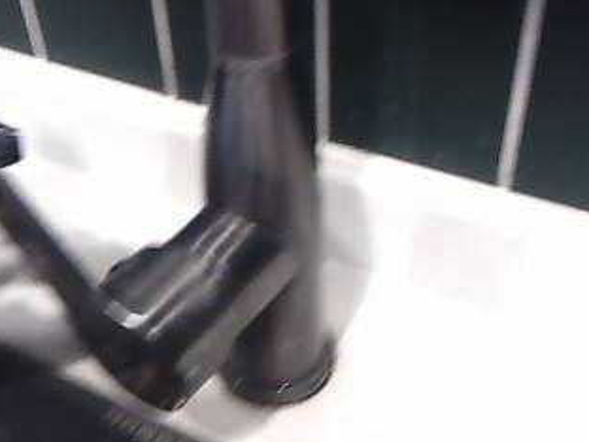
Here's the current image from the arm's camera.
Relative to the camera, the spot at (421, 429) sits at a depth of 12.7 inches.
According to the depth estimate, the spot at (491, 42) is 12.0 inches from the camera.
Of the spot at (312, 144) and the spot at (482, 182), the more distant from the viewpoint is the spot at (482, 182).
